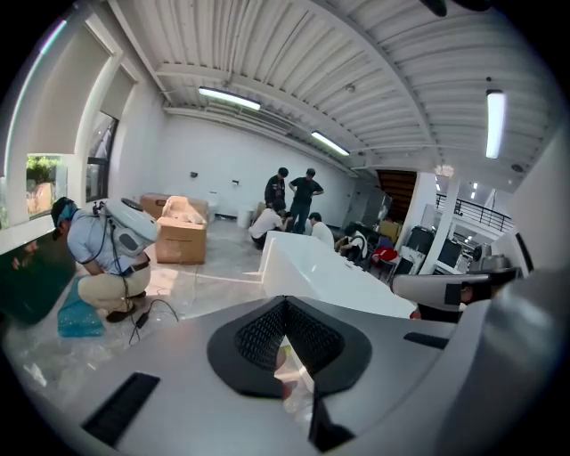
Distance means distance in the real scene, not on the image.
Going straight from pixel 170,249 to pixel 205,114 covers 311.0 centimeters.
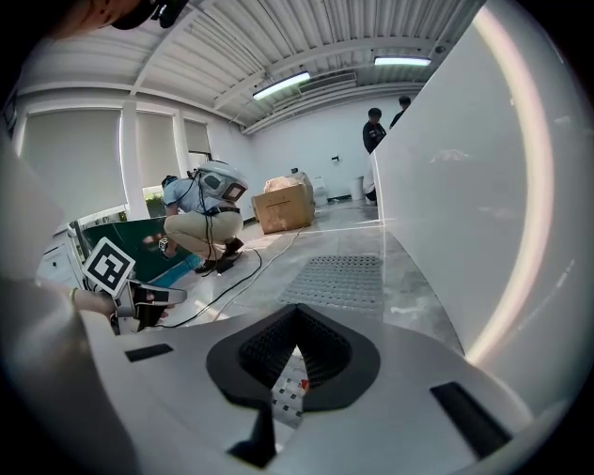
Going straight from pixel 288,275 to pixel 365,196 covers 271.1 centimeters.
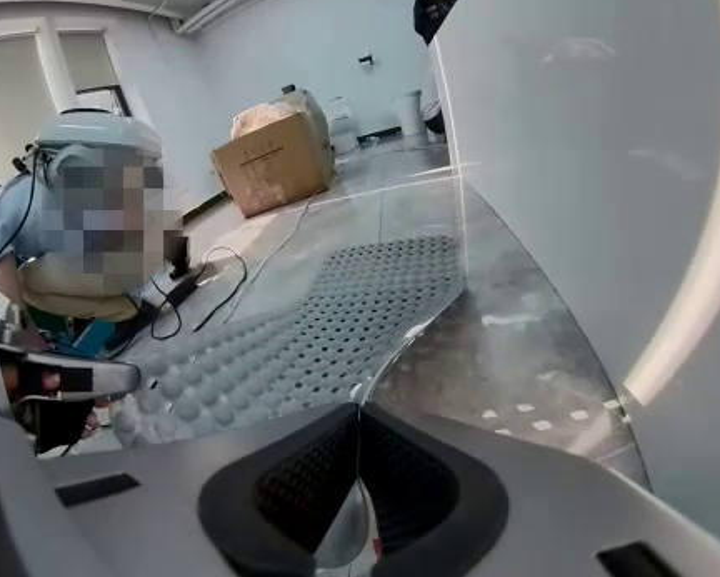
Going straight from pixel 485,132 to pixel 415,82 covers 311.4 centimeters.
